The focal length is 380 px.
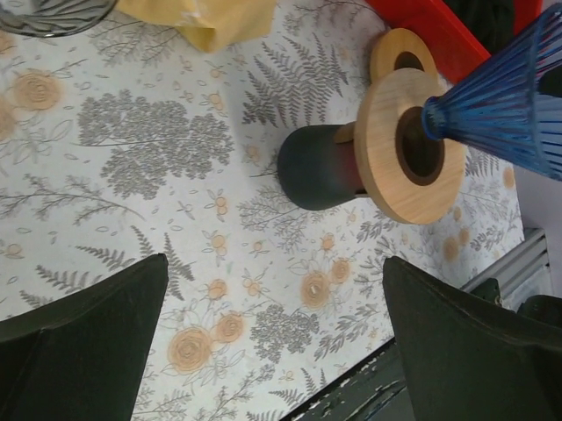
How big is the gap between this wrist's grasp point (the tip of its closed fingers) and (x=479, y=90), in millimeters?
159

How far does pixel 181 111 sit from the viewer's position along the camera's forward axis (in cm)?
33.3

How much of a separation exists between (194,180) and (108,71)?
11.0cm

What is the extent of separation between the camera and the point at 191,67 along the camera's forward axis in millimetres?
340

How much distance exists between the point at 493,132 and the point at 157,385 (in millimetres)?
311

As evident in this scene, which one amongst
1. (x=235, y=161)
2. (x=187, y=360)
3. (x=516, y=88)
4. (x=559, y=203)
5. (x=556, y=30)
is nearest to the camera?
(x=516, y=88)

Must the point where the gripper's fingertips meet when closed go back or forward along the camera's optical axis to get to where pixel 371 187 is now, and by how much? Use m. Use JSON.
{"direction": "forward", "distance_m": 0.116}

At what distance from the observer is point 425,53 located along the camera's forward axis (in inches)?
19.39

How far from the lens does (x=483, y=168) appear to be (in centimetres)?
61.6

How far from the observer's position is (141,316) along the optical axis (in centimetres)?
12.2

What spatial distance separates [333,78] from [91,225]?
0.301 m

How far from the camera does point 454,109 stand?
233 millimetres

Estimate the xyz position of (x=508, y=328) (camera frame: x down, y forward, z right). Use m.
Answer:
(0.024, 0.077, 0.047)

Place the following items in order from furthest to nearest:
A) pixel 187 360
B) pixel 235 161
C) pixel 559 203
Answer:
pixel 559 203
pixel 235 161
pixel 187 360

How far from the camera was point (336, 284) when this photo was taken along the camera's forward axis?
1.410ft

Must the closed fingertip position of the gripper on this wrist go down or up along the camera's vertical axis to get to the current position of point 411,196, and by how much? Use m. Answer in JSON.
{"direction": "up", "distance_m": 0.031}

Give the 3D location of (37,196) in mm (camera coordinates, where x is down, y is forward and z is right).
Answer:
(-10, 270, -176)

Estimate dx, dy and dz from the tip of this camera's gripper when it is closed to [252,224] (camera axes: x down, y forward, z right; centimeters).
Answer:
(-0.6, 22.1, -2.6)

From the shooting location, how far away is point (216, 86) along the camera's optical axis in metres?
0.352

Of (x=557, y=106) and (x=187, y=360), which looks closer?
(x=557, y=106)

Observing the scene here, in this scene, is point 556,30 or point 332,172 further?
point 332,172

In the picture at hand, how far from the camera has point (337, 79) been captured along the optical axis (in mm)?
439

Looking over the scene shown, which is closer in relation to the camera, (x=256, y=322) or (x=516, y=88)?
(x=516, y=88)

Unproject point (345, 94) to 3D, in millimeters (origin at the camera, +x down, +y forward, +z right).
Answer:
(-137, 445, 76)

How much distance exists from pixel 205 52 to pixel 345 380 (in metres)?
0.378

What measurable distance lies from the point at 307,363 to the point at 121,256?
226mm

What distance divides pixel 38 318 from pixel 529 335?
10.3 centimetres
